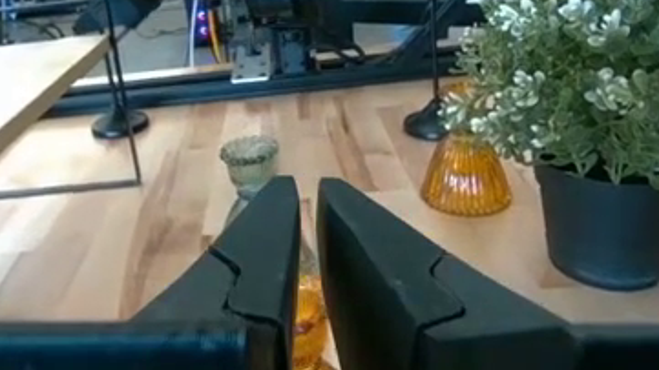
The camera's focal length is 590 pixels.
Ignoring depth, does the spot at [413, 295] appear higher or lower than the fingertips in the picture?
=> lower
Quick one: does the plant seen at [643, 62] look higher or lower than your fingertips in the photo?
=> higher
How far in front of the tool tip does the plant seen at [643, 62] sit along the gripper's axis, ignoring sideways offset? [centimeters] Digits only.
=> 17.6
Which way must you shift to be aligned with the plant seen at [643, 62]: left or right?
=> right
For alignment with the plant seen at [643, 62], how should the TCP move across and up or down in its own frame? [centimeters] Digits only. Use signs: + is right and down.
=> 17.7, 2.5
